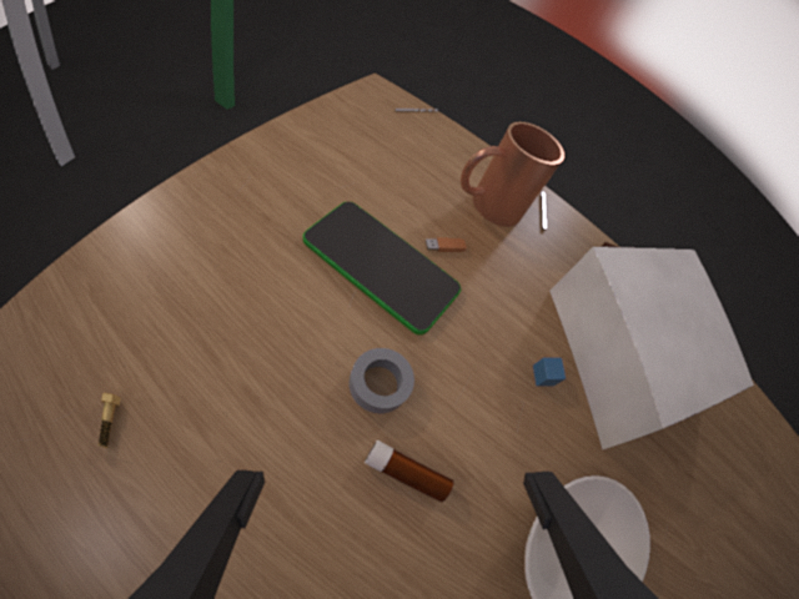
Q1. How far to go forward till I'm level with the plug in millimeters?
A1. 340

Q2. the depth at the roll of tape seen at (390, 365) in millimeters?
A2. 349

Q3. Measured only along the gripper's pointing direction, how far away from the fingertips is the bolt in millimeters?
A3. 146

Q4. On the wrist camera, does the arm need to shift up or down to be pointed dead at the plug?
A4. up

